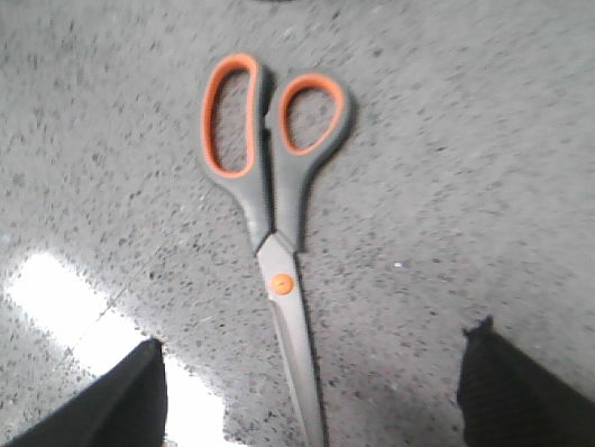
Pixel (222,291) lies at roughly 0.257 m from the camera.
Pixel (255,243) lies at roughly 0.254 m from the camera.
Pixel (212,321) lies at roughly 0.254 m from the camera.
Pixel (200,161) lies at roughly 0.265 m from the camera.
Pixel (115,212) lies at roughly 0.269 m from the camera.
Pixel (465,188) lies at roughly 0.264 m from the camera.
